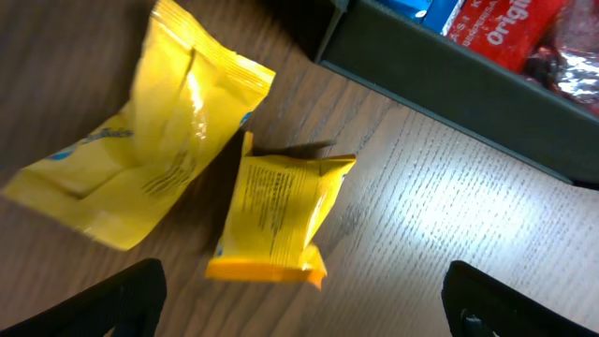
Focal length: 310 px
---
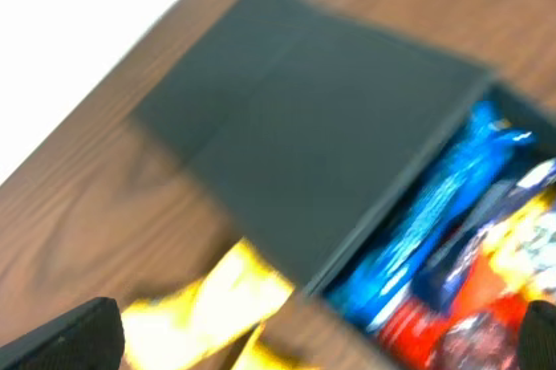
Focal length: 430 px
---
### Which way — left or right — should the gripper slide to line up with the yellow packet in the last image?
left

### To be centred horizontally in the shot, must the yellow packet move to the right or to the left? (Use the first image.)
right

